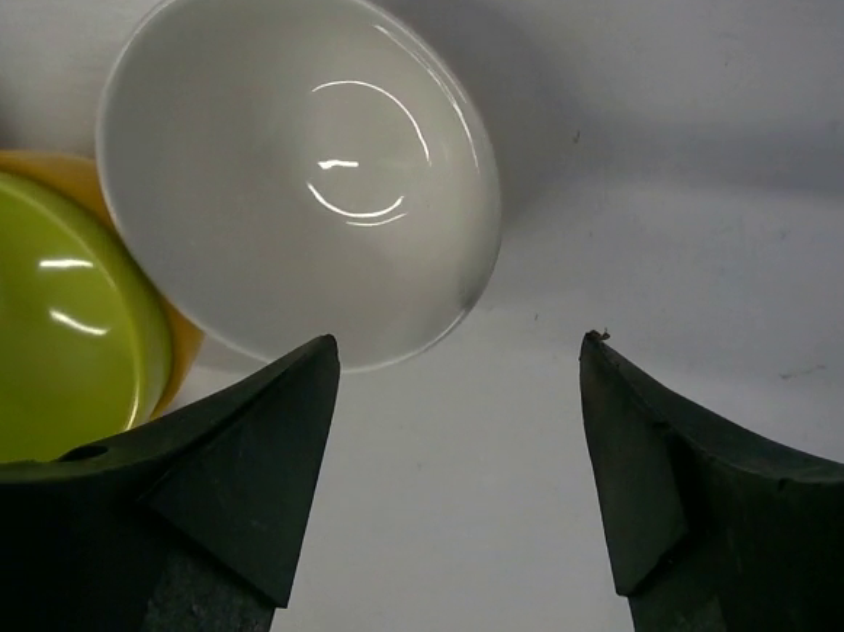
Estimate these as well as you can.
Should a rope on the green bowl at [84, 337] be pulled leftwards to centre it in the frame?

No.

Sliding the green bowl at [84, 337] straight sideways out of the frame, which way is the shorter trip, right or left?

Left.

